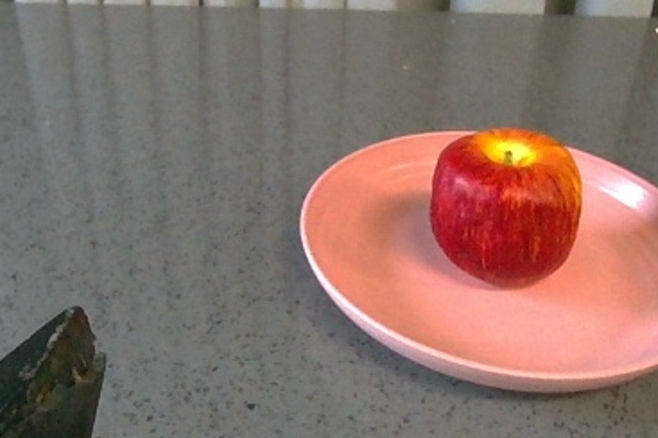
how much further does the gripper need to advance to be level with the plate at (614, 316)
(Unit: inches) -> That'd be 6.6 in.
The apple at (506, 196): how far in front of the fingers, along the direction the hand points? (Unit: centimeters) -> 17.8 cm ahead.
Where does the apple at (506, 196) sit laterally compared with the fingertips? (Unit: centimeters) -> Best guess: 7.1 cm to the right.
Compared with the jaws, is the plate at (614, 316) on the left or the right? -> Going by the photo, right.
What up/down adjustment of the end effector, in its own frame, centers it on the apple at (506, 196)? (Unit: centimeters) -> It's 9.3 cm down in the gripper's frame.
